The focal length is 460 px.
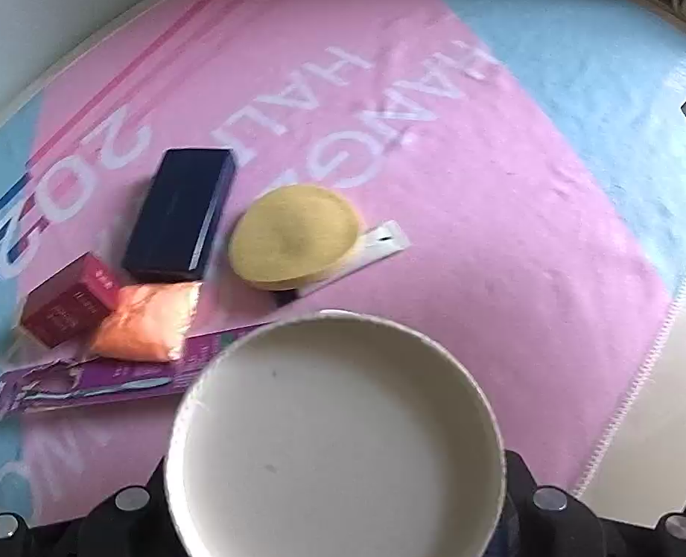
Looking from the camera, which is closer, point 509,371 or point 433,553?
point 433,553

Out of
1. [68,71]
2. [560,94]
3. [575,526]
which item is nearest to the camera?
[575,526]

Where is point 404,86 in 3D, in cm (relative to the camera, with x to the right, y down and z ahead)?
(4.5, -14.3, 32.0)

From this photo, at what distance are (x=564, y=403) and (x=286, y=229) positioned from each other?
0.582 feet

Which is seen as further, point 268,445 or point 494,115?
point 494,115

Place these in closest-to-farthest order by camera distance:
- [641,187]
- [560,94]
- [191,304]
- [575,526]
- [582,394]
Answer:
1. [575,526]
2. [582,394]
3. [191,304]
4. [641,187]
5. [560,94]

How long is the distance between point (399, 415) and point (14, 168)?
0.417m

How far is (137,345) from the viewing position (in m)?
0.223

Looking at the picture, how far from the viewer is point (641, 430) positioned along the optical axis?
0.200 metres

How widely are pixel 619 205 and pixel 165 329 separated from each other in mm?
285

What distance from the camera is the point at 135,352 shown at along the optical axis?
0.224m

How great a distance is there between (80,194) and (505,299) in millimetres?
303

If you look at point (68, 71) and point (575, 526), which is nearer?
point (575, 526)

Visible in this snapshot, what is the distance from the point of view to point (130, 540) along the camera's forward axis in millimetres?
63

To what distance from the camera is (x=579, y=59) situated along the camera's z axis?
1.079 feet

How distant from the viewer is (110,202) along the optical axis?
0.969 feet

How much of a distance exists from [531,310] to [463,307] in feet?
0.125

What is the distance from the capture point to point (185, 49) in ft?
1.220

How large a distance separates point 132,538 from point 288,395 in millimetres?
39

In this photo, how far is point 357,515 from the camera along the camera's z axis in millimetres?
71

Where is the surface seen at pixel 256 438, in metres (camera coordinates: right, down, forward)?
(-0.015, 0.028, 0.077)

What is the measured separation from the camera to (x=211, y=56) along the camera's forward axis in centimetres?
36.1

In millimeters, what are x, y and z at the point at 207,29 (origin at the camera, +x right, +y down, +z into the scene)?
(-129, -242, 384)
